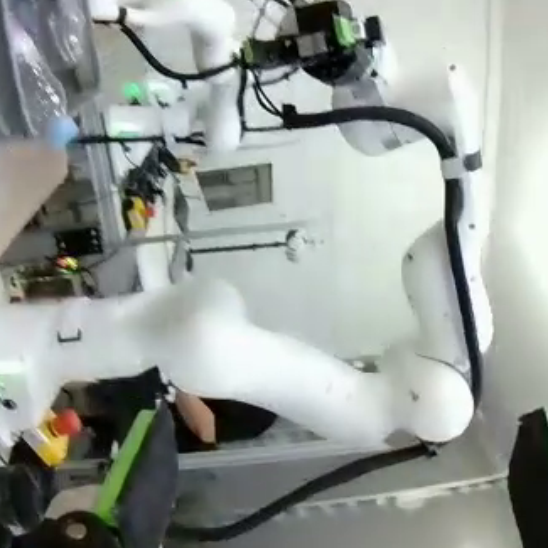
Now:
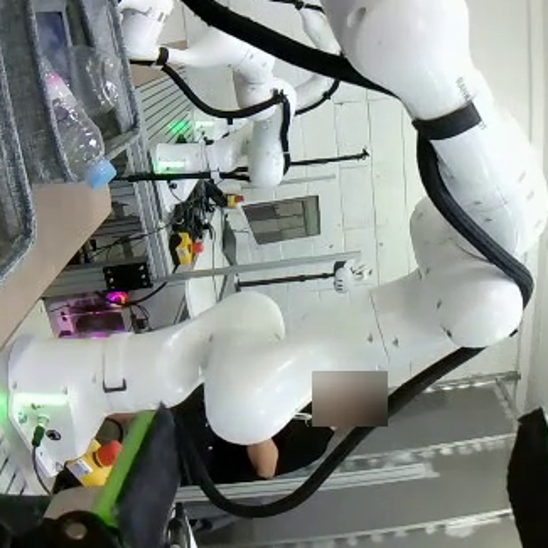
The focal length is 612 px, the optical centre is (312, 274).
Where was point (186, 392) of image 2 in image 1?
[144, 359]
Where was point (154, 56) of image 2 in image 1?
[113, 15]
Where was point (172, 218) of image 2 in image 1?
[125, 182]
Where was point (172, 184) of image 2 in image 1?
[126, 148]
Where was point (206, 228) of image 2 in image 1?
[158, 193]
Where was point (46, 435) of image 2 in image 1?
[2, 404]
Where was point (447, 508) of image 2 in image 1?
[399, 480]
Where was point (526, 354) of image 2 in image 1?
hidden
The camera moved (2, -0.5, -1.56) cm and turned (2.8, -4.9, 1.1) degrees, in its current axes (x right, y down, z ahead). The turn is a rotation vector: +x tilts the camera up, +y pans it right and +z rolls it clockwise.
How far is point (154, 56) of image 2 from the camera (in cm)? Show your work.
Same point in image 1: (113, 15)
Lens distortion: too large to triangulate
Estimated depth ≈ 133.0 cm
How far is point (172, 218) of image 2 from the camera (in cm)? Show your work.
Same point in image 1: (125, 182)
Lens distortion: too large to triangulate
Estimated depth ≈ 200.7 cm
